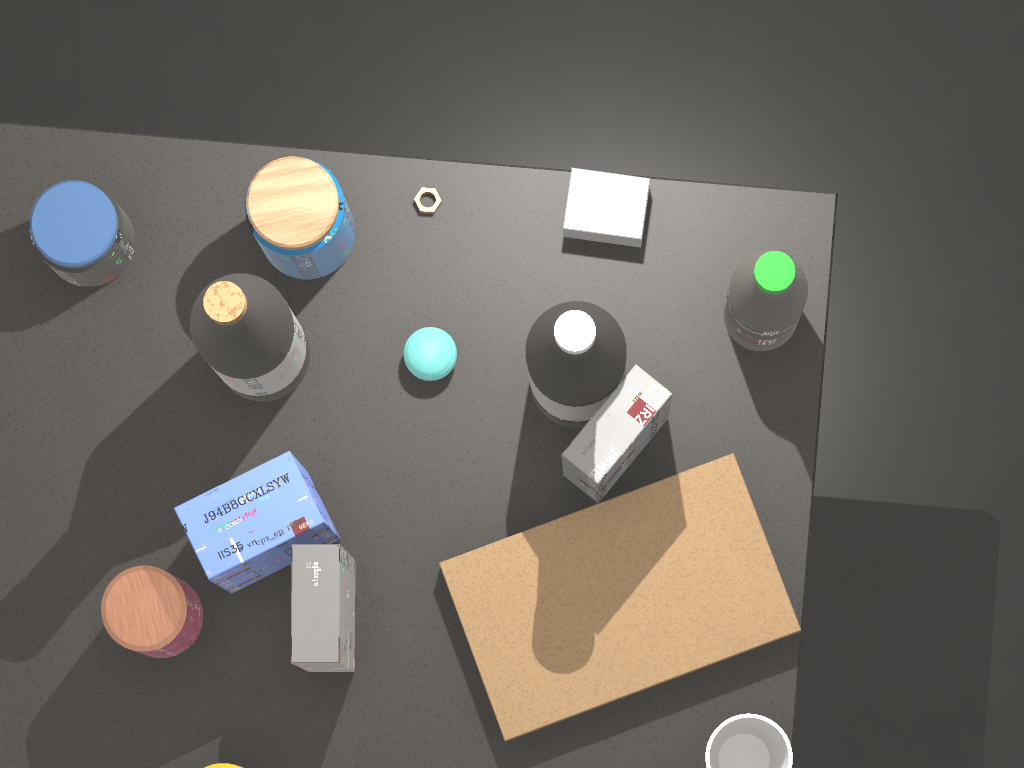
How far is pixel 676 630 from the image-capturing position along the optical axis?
280.8 centimetres

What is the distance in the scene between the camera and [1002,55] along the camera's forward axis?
3727 millimetres

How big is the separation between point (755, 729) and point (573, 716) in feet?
0.480

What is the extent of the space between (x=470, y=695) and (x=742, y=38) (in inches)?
44.01

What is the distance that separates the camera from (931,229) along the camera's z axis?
3.707m

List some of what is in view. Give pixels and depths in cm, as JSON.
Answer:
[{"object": "box", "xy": [606, 207], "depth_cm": 284.0}]

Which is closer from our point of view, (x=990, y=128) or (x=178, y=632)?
(x=178, y=632)

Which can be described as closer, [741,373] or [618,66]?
[741,373]

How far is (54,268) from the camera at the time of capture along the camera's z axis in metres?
2.812

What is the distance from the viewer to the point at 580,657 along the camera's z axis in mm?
2808

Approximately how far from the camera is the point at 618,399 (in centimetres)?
269.3

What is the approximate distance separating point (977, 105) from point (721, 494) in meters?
1.028

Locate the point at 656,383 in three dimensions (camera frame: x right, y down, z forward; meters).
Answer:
(0.109, 0.000, 2.693)

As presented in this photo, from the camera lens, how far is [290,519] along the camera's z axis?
8.814 feet

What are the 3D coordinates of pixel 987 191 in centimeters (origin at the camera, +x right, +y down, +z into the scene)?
(49.3, -20.0, 371.0)

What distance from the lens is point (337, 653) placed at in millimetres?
2675

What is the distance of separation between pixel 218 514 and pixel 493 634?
10.22 inches
